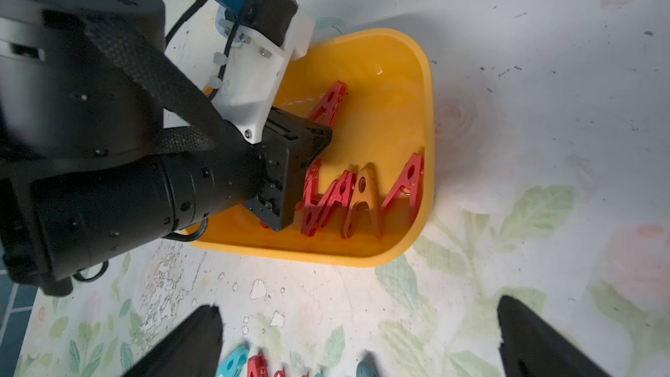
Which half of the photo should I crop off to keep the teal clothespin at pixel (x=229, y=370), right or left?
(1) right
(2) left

(1) right

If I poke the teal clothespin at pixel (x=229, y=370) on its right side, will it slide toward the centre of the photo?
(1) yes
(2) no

(2) no

